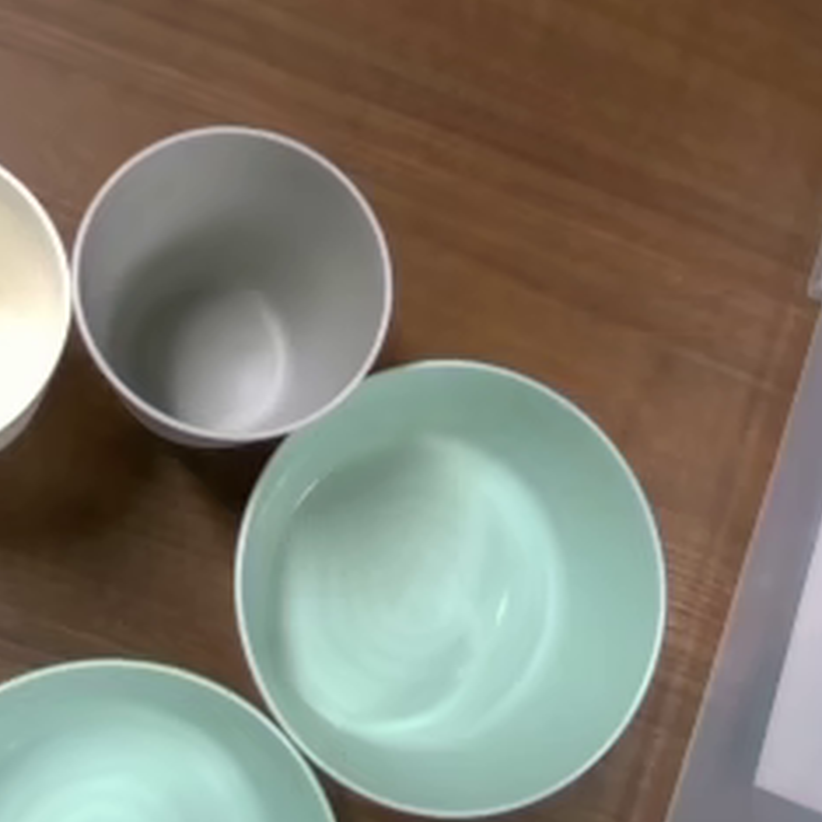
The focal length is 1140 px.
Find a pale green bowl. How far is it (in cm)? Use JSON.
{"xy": [452, 557], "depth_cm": 34.9}
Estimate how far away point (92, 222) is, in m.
0.267
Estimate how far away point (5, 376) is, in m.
0.330
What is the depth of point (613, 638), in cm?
32.5
